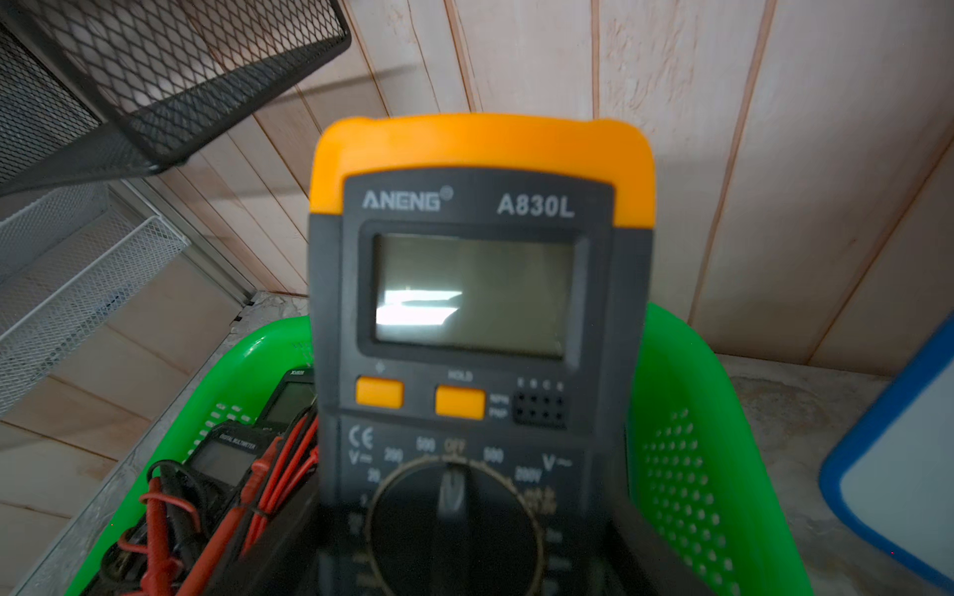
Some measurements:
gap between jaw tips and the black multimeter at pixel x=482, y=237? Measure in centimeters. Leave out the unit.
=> 7
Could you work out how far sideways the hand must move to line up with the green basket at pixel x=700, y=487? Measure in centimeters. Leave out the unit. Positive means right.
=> +11
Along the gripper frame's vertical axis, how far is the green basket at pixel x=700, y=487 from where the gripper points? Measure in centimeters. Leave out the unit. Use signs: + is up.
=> -6
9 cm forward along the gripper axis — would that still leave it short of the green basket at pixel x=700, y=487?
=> no
